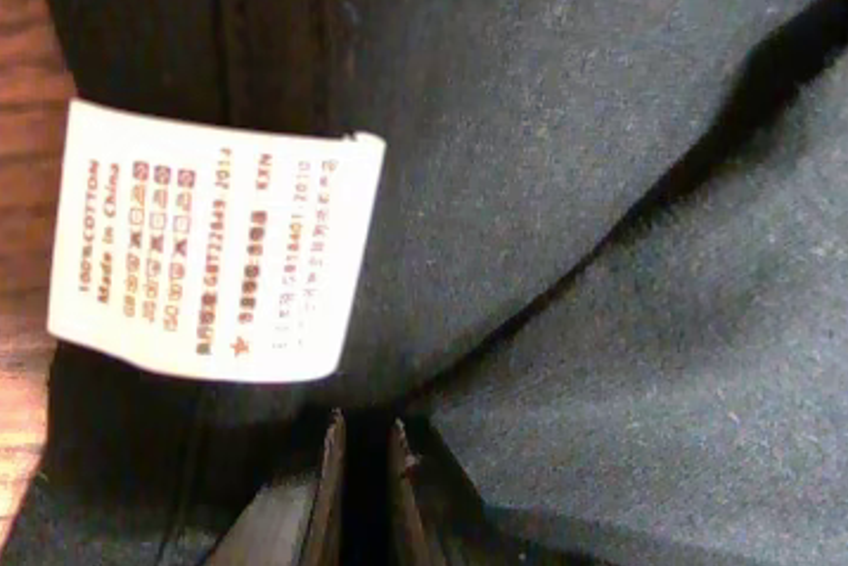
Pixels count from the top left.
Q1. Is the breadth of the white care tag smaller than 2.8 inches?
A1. Yes

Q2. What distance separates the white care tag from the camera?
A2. Somewhere near 3.0 inches.

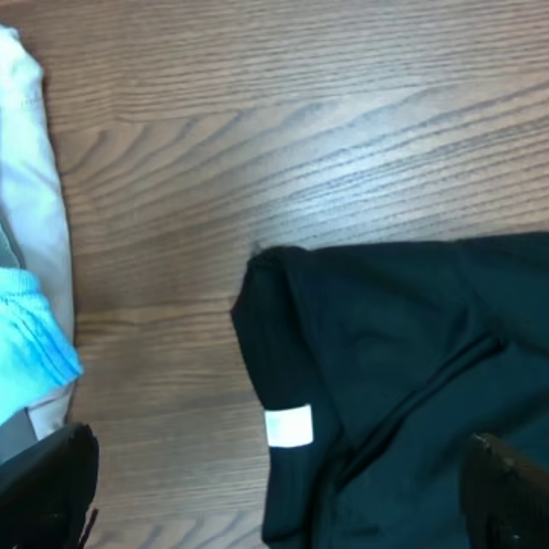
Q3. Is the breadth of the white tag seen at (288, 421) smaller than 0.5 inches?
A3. No

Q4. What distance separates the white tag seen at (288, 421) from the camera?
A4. Somewhere near 13.4 inches.

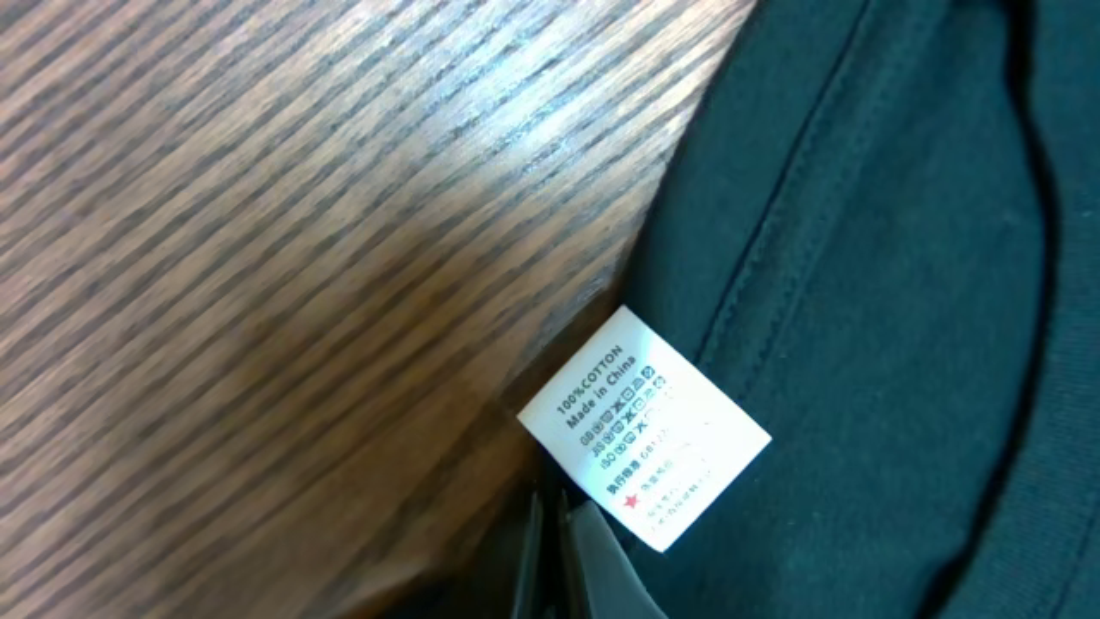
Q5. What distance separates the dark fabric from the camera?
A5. Somewhere near 3.8 inches.

